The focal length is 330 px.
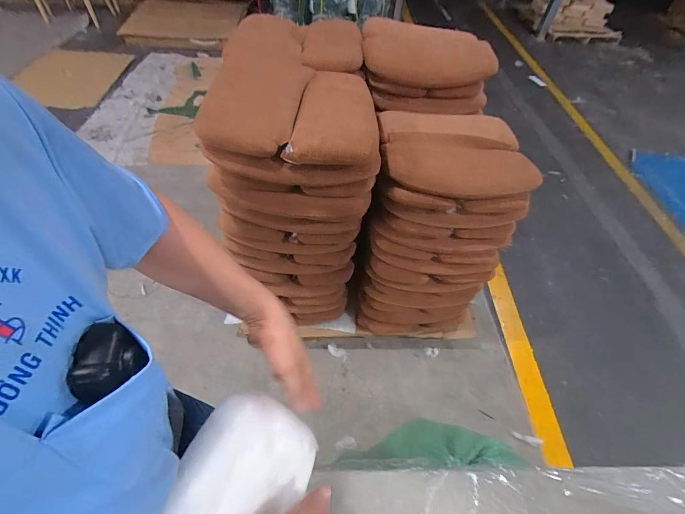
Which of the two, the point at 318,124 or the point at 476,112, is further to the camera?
the point at 476,112

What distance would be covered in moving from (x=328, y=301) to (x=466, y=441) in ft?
2.263

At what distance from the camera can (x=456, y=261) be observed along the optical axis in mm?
1104

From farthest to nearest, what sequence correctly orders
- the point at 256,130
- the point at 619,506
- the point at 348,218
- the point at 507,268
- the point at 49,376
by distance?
the point at 507,268 > the point at 348,218 > the point at 256,130 > the point at 619,506 > the point at 49,376

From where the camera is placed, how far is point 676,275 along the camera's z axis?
6.049 ft

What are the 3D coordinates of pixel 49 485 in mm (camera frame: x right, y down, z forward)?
(-169, 132, 194)

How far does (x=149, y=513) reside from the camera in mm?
293

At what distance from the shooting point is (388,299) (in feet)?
4.215

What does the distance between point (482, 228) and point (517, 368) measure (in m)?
0.841

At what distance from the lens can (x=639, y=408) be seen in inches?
52.07

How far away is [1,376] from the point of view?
0.178 meters

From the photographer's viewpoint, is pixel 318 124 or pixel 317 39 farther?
pixel 317 39

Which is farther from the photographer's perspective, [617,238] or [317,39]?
[617,238]

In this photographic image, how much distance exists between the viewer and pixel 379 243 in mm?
1115

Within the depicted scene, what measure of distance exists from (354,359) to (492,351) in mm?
647

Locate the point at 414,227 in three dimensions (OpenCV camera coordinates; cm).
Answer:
(21.9, -9.1, 101.3)

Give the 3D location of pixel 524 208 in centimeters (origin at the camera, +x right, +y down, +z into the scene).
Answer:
(51.7, -13.9, 95.0)

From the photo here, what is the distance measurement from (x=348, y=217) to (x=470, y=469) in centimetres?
64.1

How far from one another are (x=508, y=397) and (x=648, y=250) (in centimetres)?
137.1

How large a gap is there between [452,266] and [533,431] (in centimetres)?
78.0

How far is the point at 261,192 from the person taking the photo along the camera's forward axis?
0.864 metres

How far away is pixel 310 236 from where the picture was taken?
103.6cm

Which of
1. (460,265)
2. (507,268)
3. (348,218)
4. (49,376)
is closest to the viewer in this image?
(49,376)
